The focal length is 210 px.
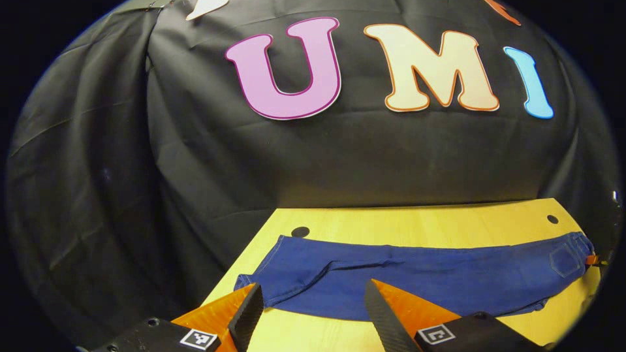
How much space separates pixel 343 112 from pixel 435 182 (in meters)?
0.324

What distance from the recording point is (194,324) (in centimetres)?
6.6

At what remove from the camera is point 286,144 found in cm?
57.0

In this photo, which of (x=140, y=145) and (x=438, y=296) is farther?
(x=140, y=145)

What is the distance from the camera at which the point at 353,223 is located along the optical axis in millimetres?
564

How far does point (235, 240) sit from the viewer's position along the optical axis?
773mm

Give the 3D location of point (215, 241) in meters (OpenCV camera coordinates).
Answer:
(-0.404, 0.299, 0.754)

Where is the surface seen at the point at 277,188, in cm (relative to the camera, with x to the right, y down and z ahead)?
(-11.3, 4.4, 66.4)

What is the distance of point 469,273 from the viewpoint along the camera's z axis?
0.950 feet

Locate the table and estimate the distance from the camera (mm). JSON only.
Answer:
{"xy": [416, 222], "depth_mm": 506}

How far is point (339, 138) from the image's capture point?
0.519m

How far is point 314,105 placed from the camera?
48.6 cm

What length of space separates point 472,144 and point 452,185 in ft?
0.489

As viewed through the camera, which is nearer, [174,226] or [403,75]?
[403,75]

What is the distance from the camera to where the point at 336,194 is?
0.616m

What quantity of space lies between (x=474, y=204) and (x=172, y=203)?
1057mm

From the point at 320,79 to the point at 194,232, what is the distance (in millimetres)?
753

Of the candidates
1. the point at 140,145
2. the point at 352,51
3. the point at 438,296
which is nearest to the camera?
the point at 438,296
